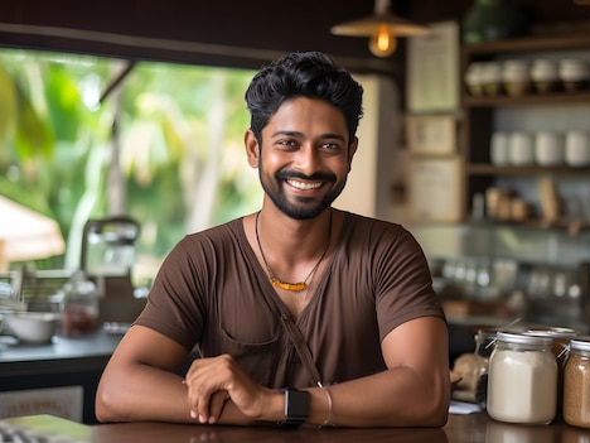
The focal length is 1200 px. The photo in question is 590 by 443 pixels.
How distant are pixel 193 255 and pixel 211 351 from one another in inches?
9.6

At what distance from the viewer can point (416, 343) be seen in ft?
9.14

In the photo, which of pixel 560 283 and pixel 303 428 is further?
pixel 560 283

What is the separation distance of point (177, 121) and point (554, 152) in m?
9.61

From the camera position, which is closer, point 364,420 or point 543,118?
point 364,420

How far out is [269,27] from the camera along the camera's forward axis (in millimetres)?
6908

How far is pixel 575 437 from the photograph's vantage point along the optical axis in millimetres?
2706

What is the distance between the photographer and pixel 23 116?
13075mm

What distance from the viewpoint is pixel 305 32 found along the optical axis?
23.2 ft

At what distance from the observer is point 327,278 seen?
296 centimetres

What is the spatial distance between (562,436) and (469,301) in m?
3.83

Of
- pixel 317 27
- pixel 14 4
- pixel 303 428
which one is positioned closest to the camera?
pixel 303 428

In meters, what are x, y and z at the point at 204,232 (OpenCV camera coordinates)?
(-0.23, 0.03, 3.04)

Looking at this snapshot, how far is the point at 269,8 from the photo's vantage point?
6.90 meters

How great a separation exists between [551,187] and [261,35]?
1.86 meters

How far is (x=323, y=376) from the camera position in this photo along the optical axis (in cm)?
289

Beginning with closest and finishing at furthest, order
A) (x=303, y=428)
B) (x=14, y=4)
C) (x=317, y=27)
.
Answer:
(x=303, y=428) → (x=14, y=4) → (x=317, y=27)

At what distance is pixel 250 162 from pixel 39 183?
1284 cm

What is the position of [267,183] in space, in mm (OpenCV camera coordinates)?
(-65, -91, 2875)

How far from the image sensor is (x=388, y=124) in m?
7.45

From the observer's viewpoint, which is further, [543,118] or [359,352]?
[543,118]

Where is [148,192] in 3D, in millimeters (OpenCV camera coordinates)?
(-2049, -405, 16758)

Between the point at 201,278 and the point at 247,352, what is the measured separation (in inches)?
8.5
